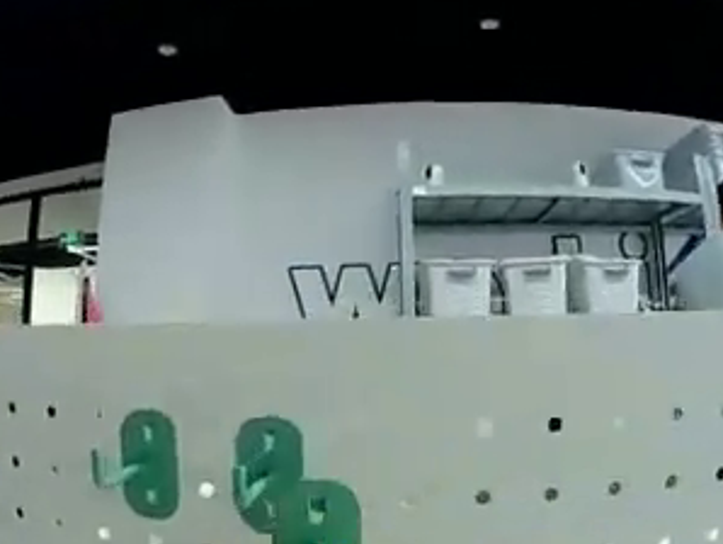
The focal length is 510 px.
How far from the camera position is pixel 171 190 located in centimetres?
273.5

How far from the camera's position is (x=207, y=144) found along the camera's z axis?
9.187ft

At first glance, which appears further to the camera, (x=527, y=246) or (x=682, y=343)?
(x=527, y=246)

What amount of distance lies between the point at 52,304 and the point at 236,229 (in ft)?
5.81

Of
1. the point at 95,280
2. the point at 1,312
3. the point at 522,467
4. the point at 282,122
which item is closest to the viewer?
the point at 522,467

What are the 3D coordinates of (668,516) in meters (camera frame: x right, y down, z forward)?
(0.122, 0.090, 0.156)

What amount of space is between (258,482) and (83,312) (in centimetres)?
263.3

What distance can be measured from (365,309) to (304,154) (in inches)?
36.69

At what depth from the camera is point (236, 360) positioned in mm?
182

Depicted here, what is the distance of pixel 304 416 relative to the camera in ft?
0.58

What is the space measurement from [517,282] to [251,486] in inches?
81.82

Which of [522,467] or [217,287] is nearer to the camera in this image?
[522,467]

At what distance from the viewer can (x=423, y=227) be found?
2666 mm

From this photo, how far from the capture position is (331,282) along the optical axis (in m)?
2.68

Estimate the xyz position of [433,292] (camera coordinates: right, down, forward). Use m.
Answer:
(0.293, 0.082, 2.081)

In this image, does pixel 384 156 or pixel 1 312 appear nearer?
pixel 384 156

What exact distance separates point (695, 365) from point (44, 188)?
426.1cm

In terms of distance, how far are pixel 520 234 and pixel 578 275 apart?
0.59 meters

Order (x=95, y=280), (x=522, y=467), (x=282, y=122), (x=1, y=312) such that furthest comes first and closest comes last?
1. (x=1, y=312)
2. (x=282, y=122)
3. (x=95, y=280)
4. (x=522, y=467)

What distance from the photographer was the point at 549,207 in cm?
239.4

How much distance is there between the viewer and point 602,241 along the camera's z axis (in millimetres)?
2720

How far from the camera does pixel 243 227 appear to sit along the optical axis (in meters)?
2.74

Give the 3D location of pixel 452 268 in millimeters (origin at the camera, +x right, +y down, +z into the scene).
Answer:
(375, -17, 2091)
